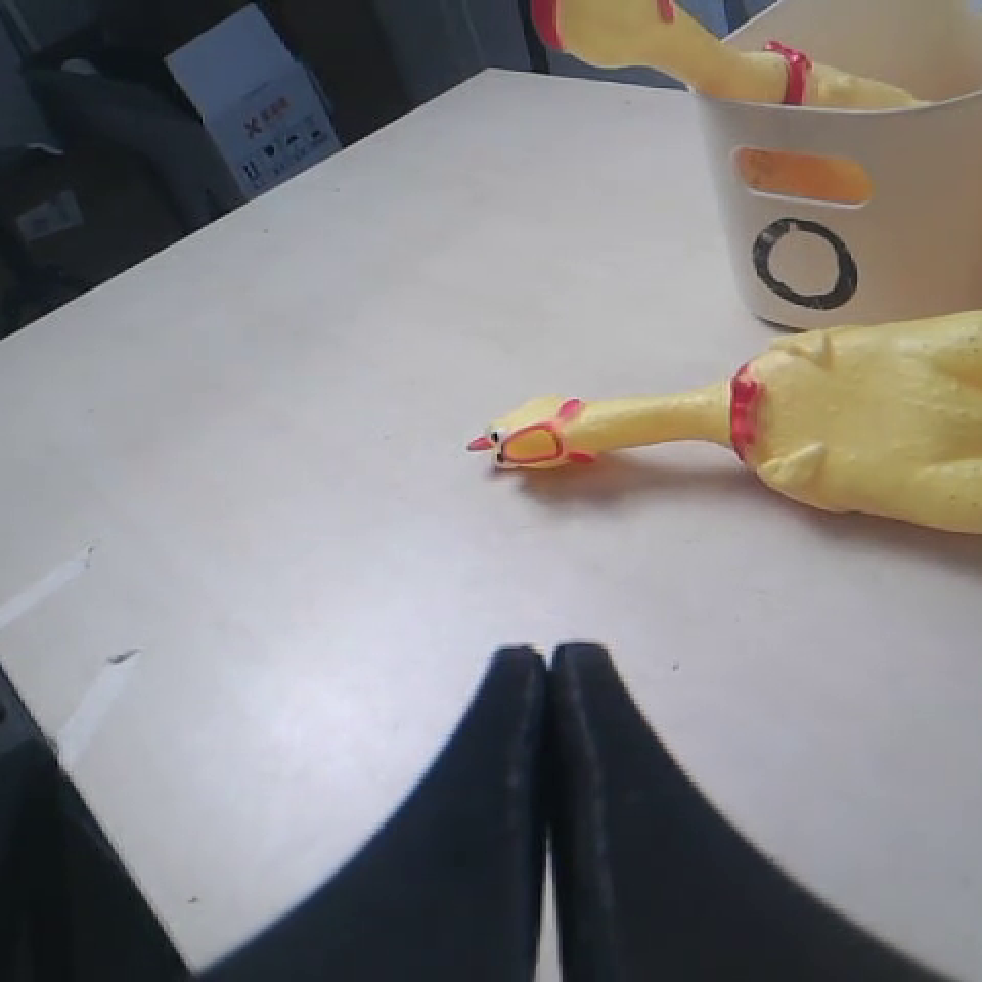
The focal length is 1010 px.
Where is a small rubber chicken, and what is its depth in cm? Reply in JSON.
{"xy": [913, 420], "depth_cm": 42.2}
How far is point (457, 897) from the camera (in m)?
0.069
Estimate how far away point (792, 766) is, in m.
0.377
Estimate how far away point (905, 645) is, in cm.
40.4
